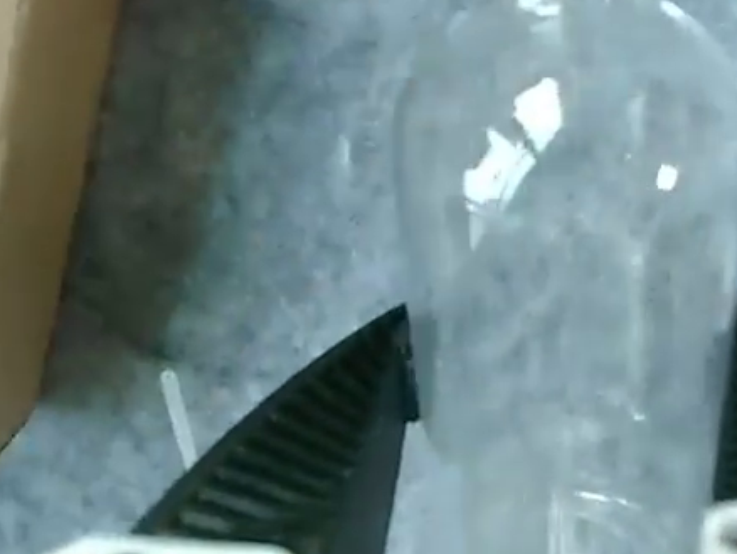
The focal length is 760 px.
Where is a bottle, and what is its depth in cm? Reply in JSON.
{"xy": [567, 154], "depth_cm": 13.7}
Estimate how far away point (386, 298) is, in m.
0.17
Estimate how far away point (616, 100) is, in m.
0.14
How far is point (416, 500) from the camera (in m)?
0.18
